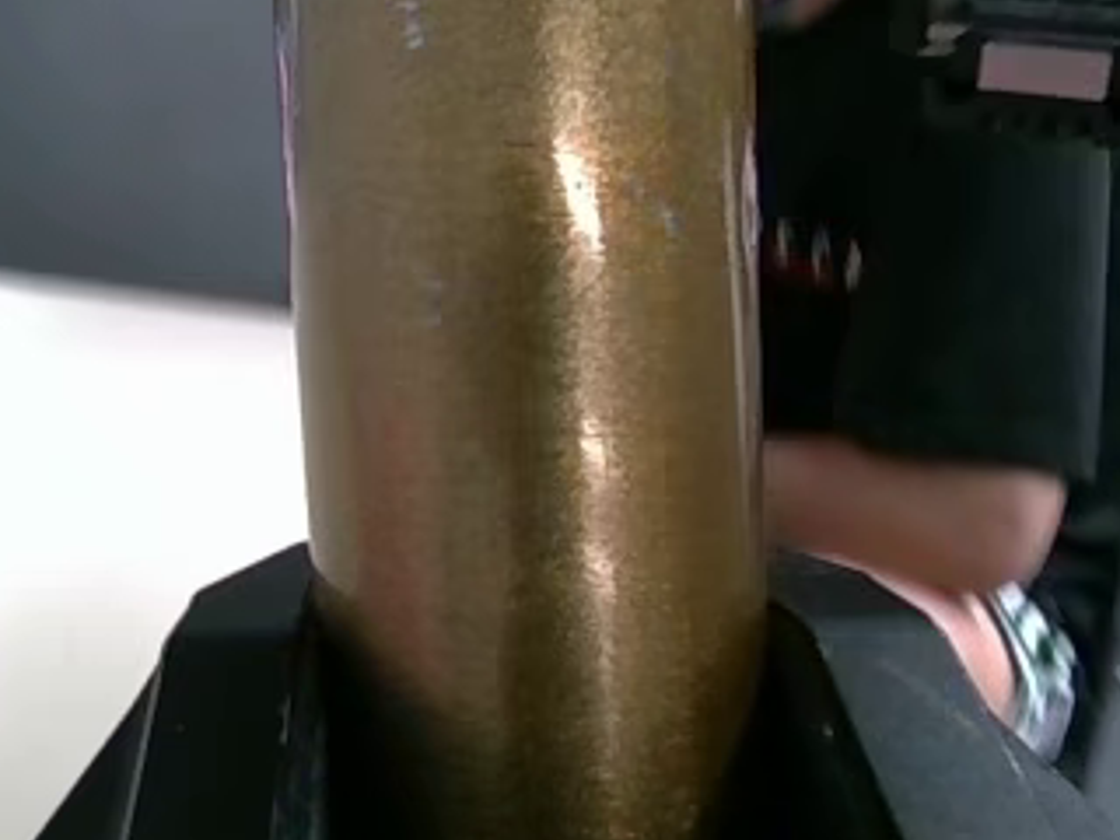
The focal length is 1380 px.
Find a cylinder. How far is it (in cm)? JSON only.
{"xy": [512, 5], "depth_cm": 6.9}
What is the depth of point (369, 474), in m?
0.07
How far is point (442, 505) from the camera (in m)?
0.07
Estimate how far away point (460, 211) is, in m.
0.07
